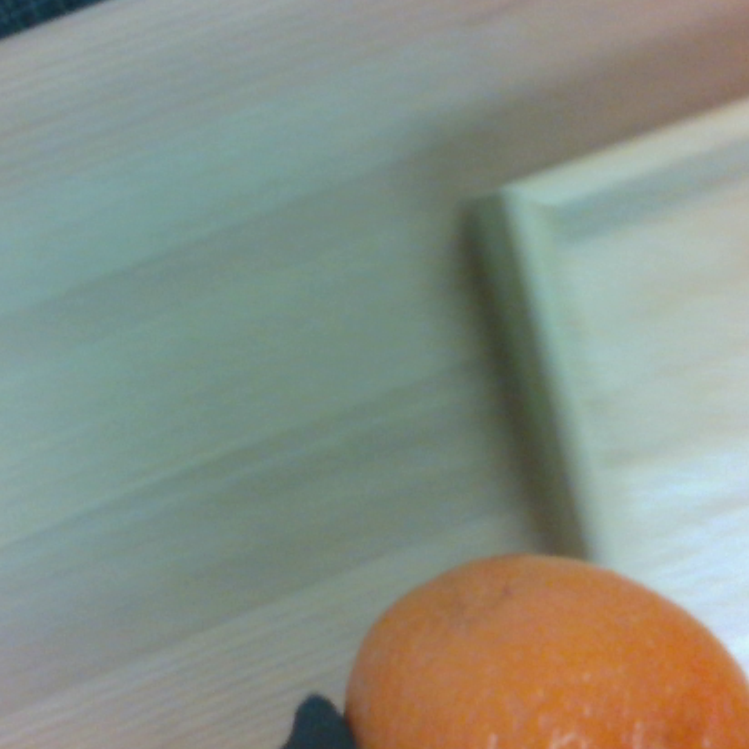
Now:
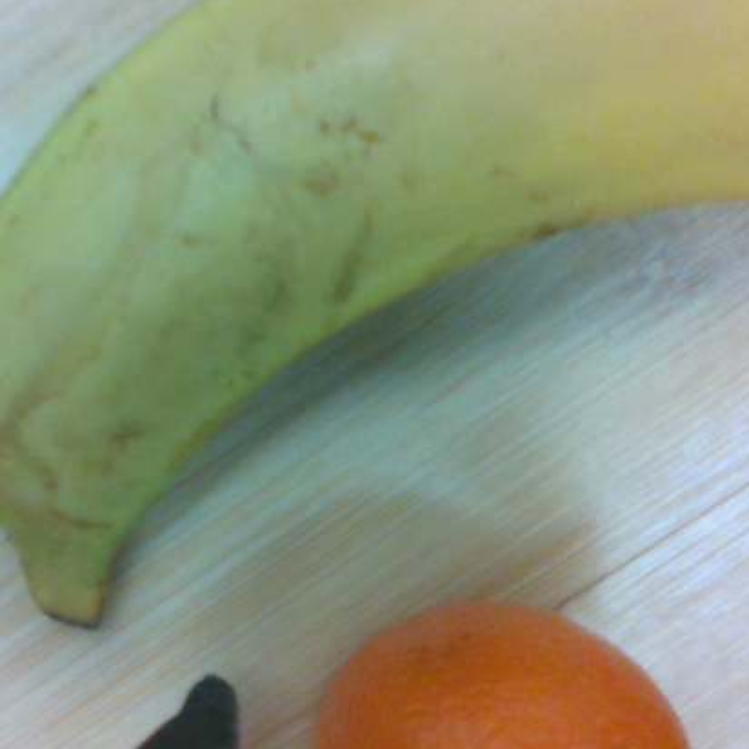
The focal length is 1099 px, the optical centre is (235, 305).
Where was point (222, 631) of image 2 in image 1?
out of view
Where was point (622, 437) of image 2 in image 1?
out of view
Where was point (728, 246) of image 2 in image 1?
out of view
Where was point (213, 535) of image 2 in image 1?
out of view
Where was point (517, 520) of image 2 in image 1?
out of view
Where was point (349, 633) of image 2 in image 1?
out of view
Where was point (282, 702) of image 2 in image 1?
out of view
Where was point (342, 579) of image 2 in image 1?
out of view
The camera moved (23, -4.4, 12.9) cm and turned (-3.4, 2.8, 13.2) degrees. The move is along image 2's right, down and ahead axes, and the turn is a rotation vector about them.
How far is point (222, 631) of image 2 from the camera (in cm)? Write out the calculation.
Match in image 1: out of view, so can't triangulate
Estimated depth: about 18.4 cm
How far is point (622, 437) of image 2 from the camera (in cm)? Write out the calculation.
Match in image 1: out of view, so can't triangulate
Estimated depth: about 18.7 cm
